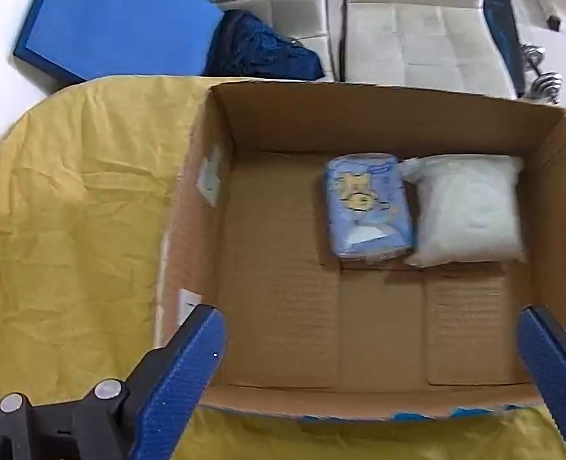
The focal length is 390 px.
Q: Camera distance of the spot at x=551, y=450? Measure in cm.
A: 29.1 cm
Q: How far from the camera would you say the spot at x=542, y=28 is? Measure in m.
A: 1.288 m
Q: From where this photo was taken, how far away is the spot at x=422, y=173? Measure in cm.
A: 35.9 cm
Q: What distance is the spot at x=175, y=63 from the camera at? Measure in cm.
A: 69.2 cm
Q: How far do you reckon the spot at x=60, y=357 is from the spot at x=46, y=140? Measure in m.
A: 0.265 m
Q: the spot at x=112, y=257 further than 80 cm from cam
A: no
